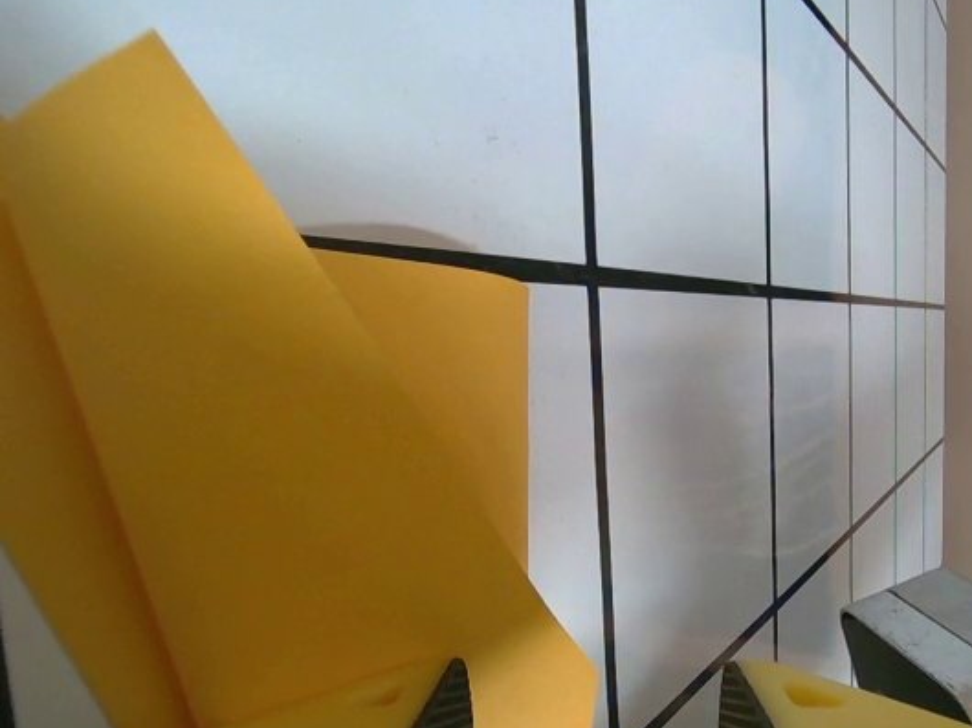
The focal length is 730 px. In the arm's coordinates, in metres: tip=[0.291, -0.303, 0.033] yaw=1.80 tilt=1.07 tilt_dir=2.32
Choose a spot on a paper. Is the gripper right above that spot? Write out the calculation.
Paper: pixel (241, 444)
Spot straight below the gripper: (469, 662)
Offset right in the picture ~ -0.034 m
Offset up in the picture ~ 0.032 m
Picture right, in the arm's axes = (cos(yaw), sin(yaw)) = (cos(1.80), sin(1.80)) = (-0.227, 0.974)
Picture up, in the arm's axes = (-sin(yaw), cos(yaw)) = (-0.974, -0.227)
Move = offset right * picture right + offset up * picture up = -0.034 * (-0.227, 0.974) + 0.032 * (-0.974, -0.227) = (-0.023, -0.040) m
New position = tip + move = (0.291, -0.303) + (-0.023, -0.040) = (0.268, -0.343) m
Distance to move = sqrt((-0.023)**2 + (-0.040)**2) = 0.046 m
Lined up (within 0.02 m)? 0.046 >= 0.02, so no
